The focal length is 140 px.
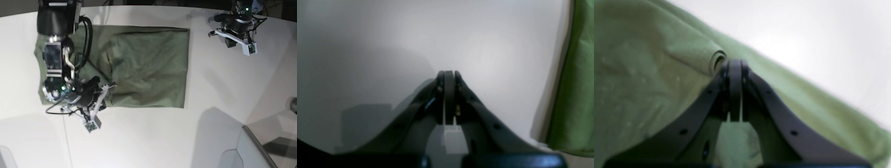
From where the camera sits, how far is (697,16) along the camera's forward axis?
168 mm

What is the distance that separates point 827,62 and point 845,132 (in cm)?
9.3

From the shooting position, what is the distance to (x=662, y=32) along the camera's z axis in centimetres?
16.3

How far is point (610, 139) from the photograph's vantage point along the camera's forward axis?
0.168 meters

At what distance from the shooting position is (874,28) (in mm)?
173

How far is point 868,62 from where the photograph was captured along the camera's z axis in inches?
6.93

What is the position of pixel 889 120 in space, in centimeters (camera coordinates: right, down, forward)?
(18.5, 4.5, 18.3)

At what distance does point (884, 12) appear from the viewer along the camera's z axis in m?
0.171

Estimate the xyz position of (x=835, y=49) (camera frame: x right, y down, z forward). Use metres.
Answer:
(0.113, -0.042, 0.175)

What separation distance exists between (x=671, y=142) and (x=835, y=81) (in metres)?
0.191

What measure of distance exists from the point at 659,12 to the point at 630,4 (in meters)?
0.039

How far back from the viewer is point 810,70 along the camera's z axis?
0.580ft

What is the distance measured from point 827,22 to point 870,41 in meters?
0.057

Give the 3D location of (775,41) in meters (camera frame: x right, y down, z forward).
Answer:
(0.041, -0.051, 0.174)

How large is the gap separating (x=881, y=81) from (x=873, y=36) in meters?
0.057

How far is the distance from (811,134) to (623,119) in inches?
8.06

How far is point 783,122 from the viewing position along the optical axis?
6.2cm

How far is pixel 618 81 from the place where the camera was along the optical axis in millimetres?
168
